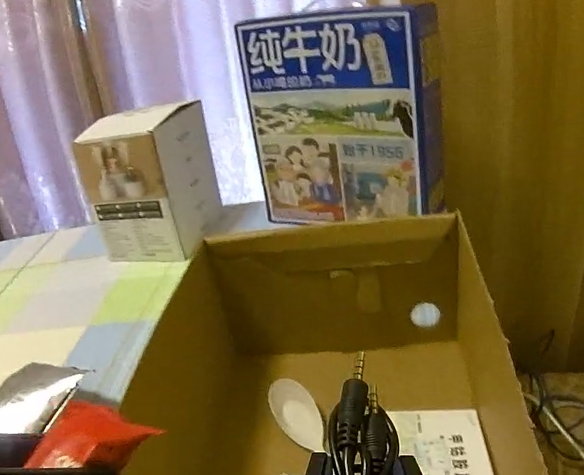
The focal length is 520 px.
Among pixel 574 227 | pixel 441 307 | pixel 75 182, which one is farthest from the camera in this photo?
pixel 75 182

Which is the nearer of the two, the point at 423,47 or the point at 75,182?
the point at 423,47

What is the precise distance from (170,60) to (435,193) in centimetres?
116.2

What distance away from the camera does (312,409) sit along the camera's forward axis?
1.314 feet

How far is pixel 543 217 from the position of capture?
0.78m

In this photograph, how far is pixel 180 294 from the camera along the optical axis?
37.9 centimetres

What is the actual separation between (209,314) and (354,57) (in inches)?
12.75

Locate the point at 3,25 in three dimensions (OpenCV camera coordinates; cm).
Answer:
(-93.3, -71.8, 144.4)

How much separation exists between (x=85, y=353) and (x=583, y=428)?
69.3 cm

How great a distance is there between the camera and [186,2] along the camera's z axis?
57.14 inches

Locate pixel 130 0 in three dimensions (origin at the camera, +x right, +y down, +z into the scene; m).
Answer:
(-0.487, -0.716, 1.425)

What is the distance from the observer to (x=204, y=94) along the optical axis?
5.151 feet

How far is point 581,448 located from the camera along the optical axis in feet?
2.11

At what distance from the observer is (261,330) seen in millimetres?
471

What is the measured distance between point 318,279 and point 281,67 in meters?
0.30

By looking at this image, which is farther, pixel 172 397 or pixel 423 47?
pixel 423 47

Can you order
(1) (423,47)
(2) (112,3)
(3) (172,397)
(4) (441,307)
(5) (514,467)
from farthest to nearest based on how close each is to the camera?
(2) (112,3)
(1) (423,47)
(4) (441,307)
(3) (172,397)
(5) (514,467)

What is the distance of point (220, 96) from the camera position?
61.60 inches

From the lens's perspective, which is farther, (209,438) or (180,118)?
(180,118)

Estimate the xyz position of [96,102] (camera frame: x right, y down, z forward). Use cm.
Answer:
(-60.6, -43.7, 154.9)

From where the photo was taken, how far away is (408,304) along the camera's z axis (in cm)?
44.5

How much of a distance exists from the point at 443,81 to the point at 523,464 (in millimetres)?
597

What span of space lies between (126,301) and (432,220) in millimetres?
392
